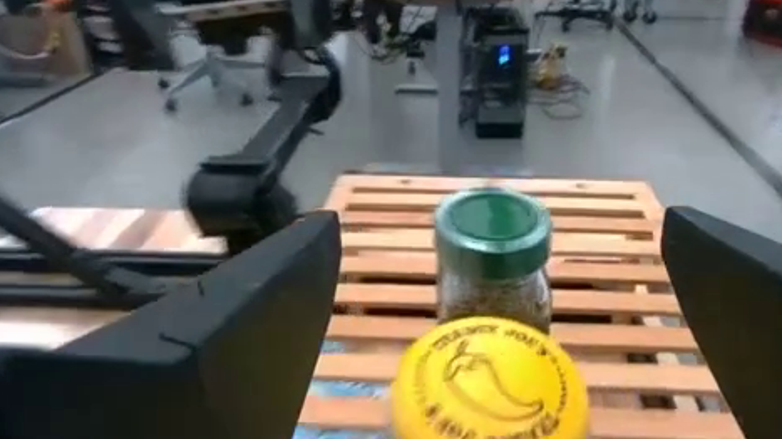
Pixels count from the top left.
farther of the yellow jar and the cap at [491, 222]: The cap.
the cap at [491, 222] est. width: 1.6 inches.
